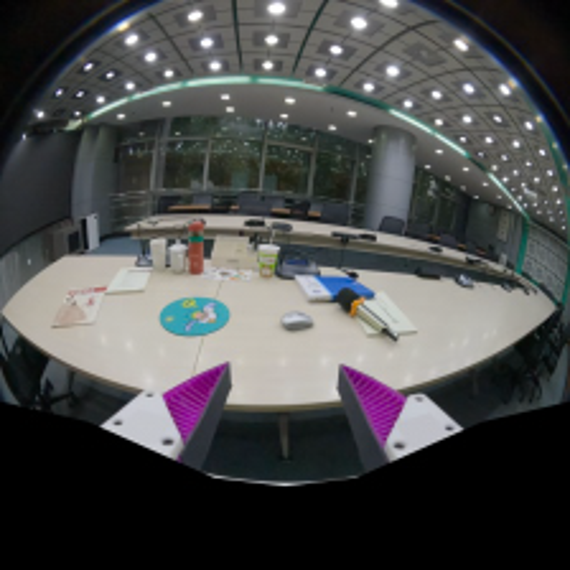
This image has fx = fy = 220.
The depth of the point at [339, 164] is 5.22 metres.
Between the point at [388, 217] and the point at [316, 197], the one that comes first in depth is the point at [388, 217].
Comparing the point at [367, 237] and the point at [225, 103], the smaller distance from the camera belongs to the point at [367, 237].
